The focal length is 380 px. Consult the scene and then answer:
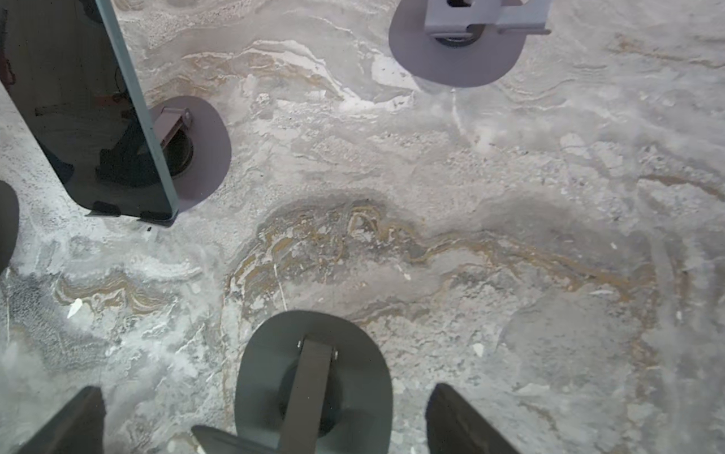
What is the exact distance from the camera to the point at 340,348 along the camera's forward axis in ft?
0.703

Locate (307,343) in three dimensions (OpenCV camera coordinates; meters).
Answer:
(-0.032, 0.059, 0.211)

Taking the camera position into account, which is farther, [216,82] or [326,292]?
[216,82]

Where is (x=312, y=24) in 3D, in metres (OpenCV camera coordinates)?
(-0.037, -0.139, 0.268)

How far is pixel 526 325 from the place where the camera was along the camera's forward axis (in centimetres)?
22.5

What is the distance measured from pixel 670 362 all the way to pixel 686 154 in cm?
10.3

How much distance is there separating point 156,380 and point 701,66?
1.167 feet

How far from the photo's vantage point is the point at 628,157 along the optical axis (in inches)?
9.81

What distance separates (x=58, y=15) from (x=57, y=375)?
19.9cm

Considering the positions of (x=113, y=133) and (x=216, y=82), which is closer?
(x=113, y=133)

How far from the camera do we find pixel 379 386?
211 millimetres

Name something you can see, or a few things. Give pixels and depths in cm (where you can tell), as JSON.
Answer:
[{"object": "empty dark grey stand", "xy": [312, 415]}, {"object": "pale-edged phone", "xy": [41, 56], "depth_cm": 12.9}]

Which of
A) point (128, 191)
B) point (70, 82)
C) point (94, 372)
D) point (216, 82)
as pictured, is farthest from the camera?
point (216, 82)

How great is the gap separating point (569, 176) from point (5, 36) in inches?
11.39

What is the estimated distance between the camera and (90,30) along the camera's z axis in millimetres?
121

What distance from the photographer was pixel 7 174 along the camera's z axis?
233 mm

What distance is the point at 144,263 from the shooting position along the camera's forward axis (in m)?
0.222

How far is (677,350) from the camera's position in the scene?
226 millimetres
